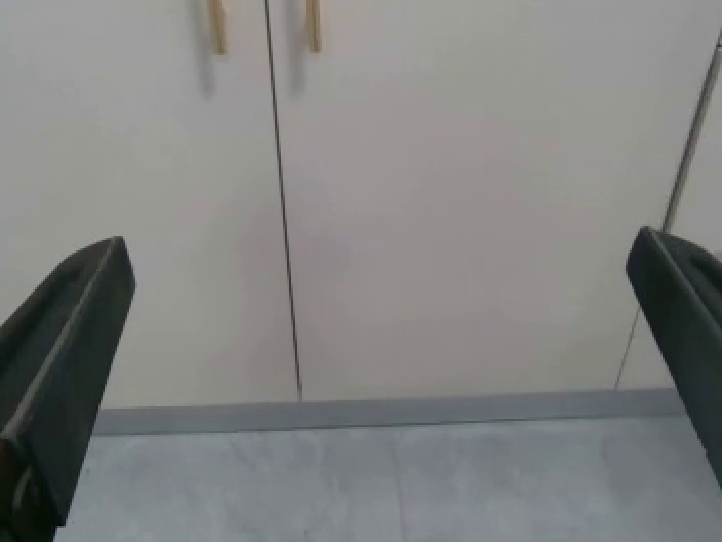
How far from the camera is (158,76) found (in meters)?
0.598

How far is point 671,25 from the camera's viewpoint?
61.0 cm

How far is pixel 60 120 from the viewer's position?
0.614m

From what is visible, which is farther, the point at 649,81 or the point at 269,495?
the point at 269,495

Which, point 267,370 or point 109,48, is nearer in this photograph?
point 109,48

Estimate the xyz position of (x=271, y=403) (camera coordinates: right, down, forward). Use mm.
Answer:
(-128, 187, 941)

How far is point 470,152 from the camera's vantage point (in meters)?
0.671

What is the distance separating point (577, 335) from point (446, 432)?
0.253 meters

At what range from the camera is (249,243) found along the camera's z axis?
71.6 centimetres

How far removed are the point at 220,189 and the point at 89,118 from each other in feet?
0.457

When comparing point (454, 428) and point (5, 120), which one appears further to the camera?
point (454, 428)

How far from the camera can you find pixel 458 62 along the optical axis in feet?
2.015

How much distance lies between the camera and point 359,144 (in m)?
0.656

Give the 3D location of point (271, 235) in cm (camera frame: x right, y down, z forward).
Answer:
(-9.6, -3.8, 71.2)

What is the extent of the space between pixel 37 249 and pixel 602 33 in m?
0.597

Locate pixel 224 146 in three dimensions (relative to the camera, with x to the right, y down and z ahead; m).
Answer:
(-0.133, -0.120, 0.646)

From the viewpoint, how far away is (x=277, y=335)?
0.802 m

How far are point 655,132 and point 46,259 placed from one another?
64.2 centimetres

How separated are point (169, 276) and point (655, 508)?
683 mm

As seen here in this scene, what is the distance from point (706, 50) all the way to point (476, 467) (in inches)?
22.99

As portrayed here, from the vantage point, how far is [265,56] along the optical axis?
23.43 inches
